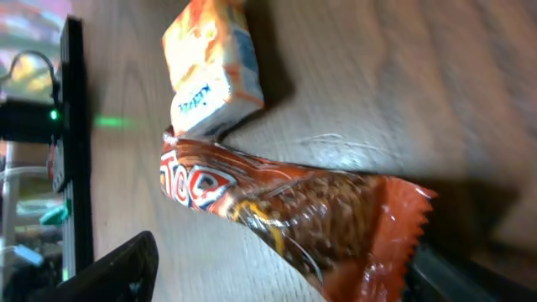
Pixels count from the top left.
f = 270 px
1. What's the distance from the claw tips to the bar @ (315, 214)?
2.2 cm.
